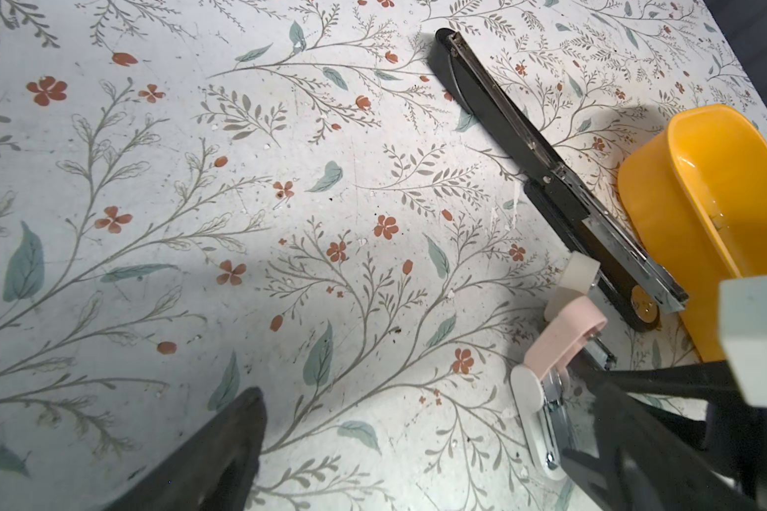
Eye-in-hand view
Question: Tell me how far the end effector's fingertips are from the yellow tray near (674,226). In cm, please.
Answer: 27.3

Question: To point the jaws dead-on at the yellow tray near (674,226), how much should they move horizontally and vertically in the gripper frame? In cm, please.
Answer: 20.4 right / 4.3 down

